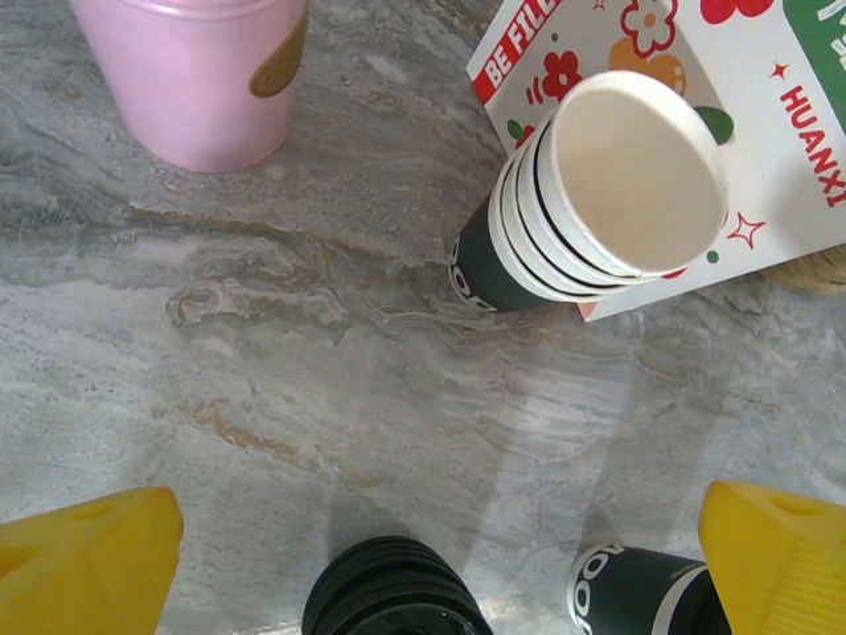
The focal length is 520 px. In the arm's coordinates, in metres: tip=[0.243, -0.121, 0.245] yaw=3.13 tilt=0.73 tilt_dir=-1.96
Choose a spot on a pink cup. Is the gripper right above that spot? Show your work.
Pink cup: pixel (198, 72)
Where the gripper would land: (316, 457)
Offset right in the image ≈ -0.069 m
Offset up in the image ≈ 0.168 m
Image right, in the arm's axes = (cos(yaw), sin(yaw)) = (cos(3.13), sin(3.13)) = (-1.000, 0.012)
Image up, in the arm's axes = (-sin(yaw), cos(yaw)) = (-0.012, -1.000)
Move = offset right × image right + offset up × image up = -0.069 × (-1.000, 0.012) + 0.168 × (-0.012, -1.000) = (0.067, -0.169) m
Target = tip + move = (0.243, -0.121) + (0.067, -0.169) = (0.310, -0.290) m
Distance to move = √(0.067² + (-0.169)²) = 0.182 m
Lined up (within 0.02 m)? 0.182 ≥ 0.02, so no
